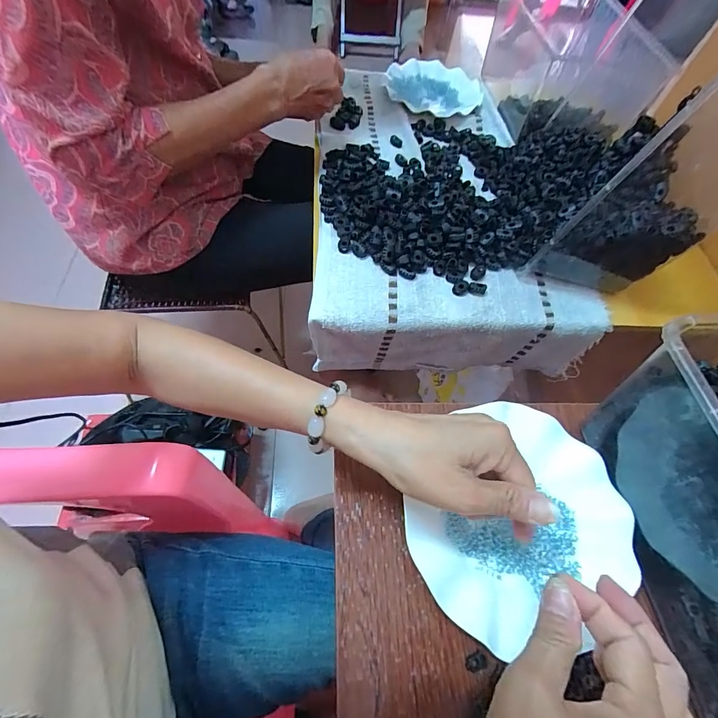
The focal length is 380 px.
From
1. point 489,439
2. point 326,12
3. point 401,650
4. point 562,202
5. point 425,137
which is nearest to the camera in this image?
point 489,439

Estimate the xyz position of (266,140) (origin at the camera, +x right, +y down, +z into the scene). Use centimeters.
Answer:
(-16.1, -38.3, 65.9)

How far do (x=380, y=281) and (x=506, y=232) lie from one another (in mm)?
184

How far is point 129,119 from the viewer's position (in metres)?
0.394

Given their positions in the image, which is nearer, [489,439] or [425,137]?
[489,439]

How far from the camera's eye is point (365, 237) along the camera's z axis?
1.590ft

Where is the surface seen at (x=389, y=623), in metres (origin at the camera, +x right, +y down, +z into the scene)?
(0.023, 0.197, 0.280)

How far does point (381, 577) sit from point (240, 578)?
0.173m

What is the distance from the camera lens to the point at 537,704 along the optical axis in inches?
6.91

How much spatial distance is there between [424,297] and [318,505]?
0.504 m

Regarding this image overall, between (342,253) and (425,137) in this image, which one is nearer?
(342,253)

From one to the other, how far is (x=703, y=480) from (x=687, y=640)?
118 millimetres

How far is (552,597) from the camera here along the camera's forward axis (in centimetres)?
21.3

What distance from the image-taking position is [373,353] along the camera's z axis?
20.11 inches

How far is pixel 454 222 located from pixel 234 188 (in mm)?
358

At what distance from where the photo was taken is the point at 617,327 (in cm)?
48.0

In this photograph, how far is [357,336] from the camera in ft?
1.526

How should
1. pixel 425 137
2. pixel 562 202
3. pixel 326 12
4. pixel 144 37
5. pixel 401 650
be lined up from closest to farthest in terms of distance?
pixel 401 650 < pixel 144 37 < pixel 562 202 < pixel 425 137 < pixel 326 12

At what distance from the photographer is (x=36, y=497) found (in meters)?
0.322

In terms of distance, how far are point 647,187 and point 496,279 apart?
22.0 centimetres

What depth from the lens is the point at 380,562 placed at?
11.92 inches

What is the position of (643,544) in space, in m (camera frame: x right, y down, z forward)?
(0.226, 0.147, 0.298)

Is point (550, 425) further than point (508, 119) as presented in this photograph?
No
